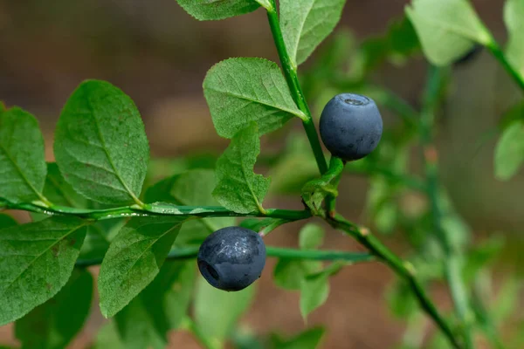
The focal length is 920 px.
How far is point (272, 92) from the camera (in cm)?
10.9
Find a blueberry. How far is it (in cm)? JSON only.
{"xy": [231, 258], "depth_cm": 10.4}
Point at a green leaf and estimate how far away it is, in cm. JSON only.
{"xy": [102, 144], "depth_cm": 10.9}
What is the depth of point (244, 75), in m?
0.108
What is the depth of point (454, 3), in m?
0.156
